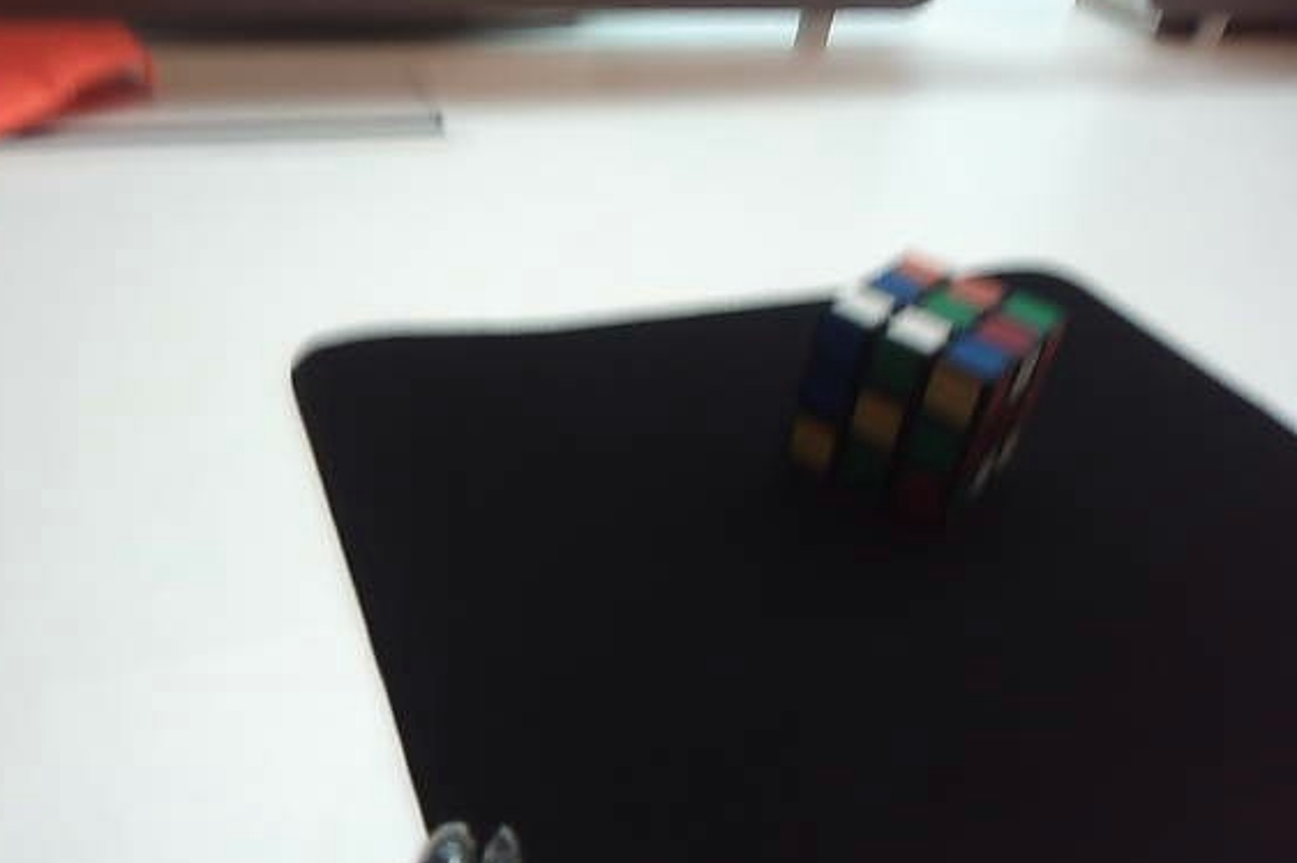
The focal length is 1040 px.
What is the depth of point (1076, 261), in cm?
51.5
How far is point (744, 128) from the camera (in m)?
0.62
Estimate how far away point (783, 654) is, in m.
0.29
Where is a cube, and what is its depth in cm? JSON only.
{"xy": [931, 361], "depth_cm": 30.8}
